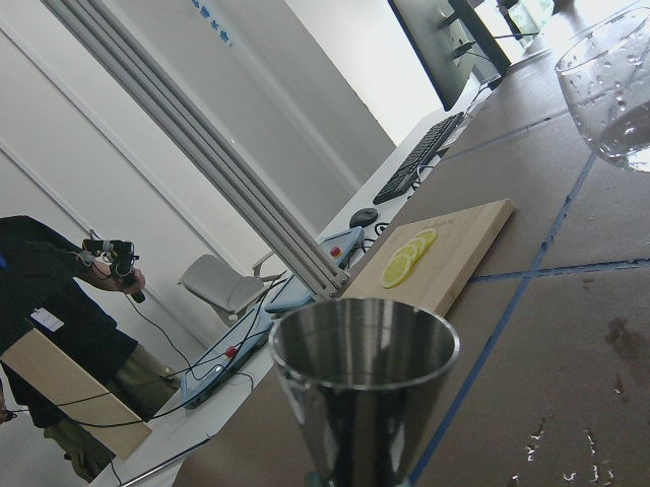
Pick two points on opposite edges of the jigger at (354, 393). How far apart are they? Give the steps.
Real size ≈ 4.7 cm
Endpoints: (285, 393), (437, 393)
Apparent size = 437 - 285 = 152 px
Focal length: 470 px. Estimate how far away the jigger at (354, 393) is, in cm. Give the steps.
Distance = focal length * real size / apparent size = 470 * 4.7 / 152 = 14.5 cm
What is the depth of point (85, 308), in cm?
158.3
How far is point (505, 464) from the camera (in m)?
0.353
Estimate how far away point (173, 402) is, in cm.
129.1
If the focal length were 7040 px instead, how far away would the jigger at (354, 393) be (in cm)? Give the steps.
Distance = focal length * real size / apparent size = 7040 * 4.7 / 152 = 217.7 cm
